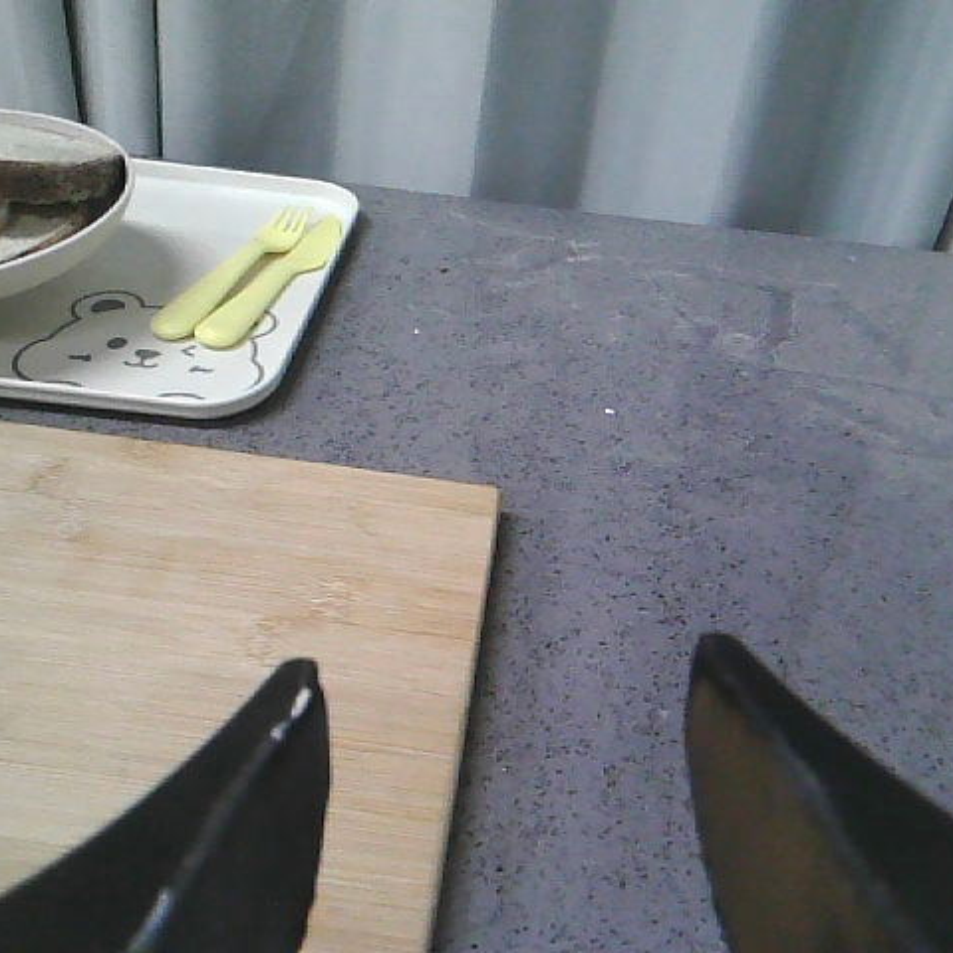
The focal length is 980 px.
whats the distance gripper tips -> the tray at pixel (x=76, y=328)
Measure in cm. Use a full sentence.

The separation between the fingertips and the tray at pixel (x=76, y=328) measures 43.9 cm.

What's the remaining forward stroke to the wooden cutting board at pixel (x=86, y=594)? Measure in cm. Use a full sentence.

The forward offset of the wooden cutting board from the gripper's fingertips along the tool axis is 19.6 cm.

How far left/right must the TCP travel to sit in line with the wooden cutting board? Measure in cm. Use a full sentence.

The side-to-side move that centers the gripper on the wooden cutting board is 14.3 cm left.

